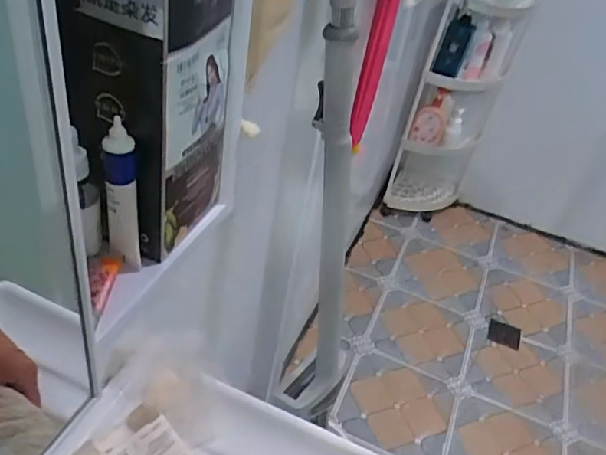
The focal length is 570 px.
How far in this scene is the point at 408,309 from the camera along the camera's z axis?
6.066 feet

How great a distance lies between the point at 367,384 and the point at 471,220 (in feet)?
3.113

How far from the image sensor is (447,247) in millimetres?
2173

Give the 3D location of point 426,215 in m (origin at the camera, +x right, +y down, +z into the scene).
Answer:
(0.495, -0.048, 2.291)

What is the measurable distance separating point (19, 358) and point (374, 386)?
1.175 m

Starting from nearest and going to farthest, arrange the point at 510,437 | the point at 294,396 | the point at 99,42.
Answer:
1. the point at 99,42
2. the point at 294,396
3. the point at 510,437

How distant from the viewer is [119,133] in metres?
0.336

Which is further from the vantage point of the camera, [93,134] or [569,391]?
[569,391]

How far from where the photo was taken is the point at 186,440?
1.910ft

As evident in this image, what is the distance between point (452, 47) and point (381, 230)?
727 mm

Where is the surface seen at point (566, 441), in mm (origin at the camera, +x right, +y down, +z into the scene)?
(708, 575, 1533)

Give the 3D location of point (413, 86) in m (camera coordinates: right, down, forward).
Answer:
(0.364, -0.466, 1.882)

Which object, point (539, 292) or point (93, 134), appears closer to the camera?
point (93, 134)

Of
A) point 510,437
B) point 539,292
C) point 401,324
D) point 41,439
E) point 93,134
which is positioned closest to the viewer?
point 93,134

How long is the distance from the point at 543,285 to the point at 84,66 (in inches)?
78.53

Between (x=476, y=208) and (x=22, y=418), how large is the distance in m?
2.071

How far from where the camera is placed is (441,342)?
177.0 centimetres

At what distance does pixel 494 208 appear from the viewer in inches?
91.11

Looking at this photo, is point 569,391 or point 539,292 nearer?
point 569,391

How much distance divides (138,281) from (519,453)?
140.7 centimetres

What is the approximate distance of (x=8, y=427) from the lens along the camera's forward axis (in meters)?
0.535

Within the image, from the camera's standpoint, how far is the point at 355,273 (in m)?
2.040

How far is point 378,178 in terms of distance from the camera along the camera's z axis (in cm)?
227.4
